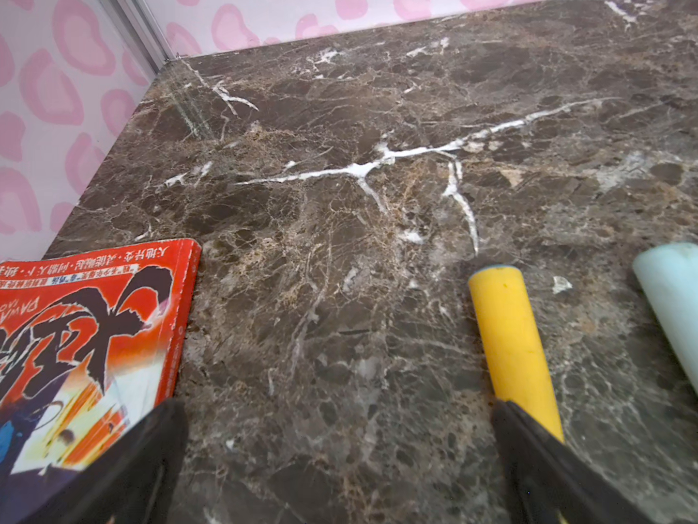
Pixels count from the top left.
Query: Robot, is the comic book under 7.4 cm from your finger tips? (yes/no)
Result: no
